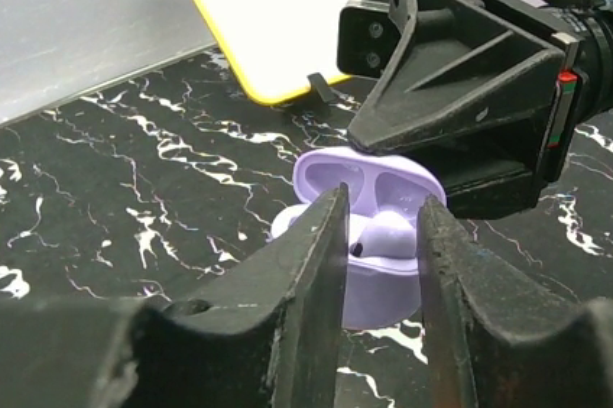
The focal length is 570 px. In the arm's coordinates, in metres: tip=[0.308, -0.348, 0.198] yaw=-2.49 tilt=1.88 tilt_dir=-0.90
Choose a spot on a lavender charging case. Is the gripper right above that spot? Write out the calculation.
Lavender charging case: pixel (389, 187)
Spot straight below the gripper: (377, 246)
Error right in the image ~ 0.003 m
Error up in the image ~ 0.019 m
Image right, in the arm's axes = (cos(yaw), sin(yaw)) = (cos(-2.49), sin(-2.49)) = (-0.795, -0.606)
Image up, in the arm's axes = (-sin(yaw), cos(yaw)) = (0.606, -0.795)
Move = error right * image right + error up * image up = 0.003 * (-0.795, -0.606) + 0.019 * (0.606, -0.795) = (0.009, -0.017) m
Goal = tip + move = (0.308, -0.348) + (0.009, -0.017) = (0.317, -0.365) m
Length of the move = sqrt(0.009**2 + (-0.017)**2) = 0.019 m
Lined up (within 0.02 m)? 0.019 < 0.02, so yes
